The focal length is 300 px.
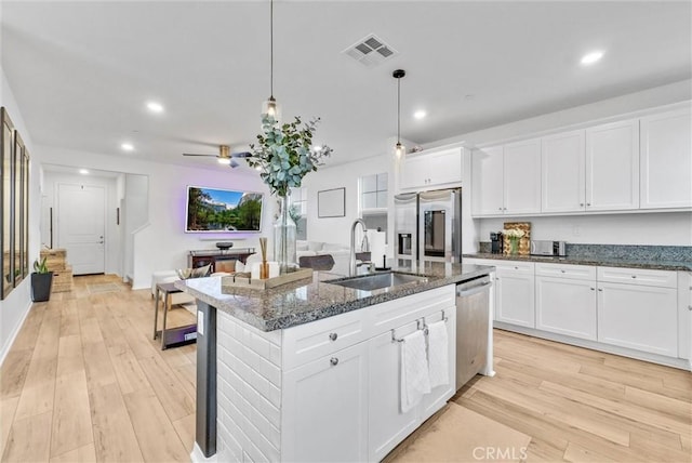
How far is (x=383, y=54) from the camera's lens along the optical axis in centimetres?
247

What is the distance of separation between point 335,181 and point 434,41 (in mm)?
4470

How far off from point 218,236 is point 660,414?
747 centimetres

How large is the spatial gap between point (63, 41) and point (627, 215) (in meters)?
5.37

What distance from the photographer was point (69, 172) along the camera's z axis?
7602 mm

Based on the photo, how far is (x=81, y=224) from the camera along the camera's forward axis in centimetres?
797

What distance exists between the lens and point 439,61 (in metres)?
2.57

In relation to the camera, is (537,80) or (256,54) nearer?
(256,54)

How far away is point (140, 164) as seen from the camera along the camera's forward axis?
20.0 feet

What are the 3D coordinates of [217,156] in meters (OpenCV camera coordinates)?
(-2.37, -1.39, 5.62)

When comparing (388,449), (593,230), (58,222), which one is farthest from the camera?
(58,222)

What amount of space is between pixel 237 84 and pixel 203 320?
2412 mm

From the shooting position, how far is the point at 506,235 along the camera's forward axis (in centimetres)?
394

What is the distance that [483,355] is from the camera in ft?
8.09

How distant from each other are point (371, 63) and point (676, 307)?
3.37m

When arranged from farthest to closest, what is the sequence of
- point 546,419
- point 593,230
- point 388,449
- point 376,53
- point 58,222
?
1. point 58,222
2. point 593,230
3. point 376,53
4. point 546,419
5. point 388,449

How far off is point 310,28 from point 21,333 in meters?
4.50

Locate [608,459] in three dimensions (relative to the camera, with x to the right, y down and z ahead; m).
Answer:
(1.40, 1.22, 1.63)

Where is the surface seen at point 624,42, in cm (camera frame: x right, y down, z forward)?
(213, -144, 233)

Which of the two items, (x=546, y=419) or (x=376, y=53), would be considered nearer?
(x=546, y=419)

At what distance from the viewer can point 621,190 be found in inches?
122

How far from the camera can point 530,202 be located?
12.0 feet

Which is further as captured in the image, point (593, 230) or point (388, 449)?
point (593, 230)
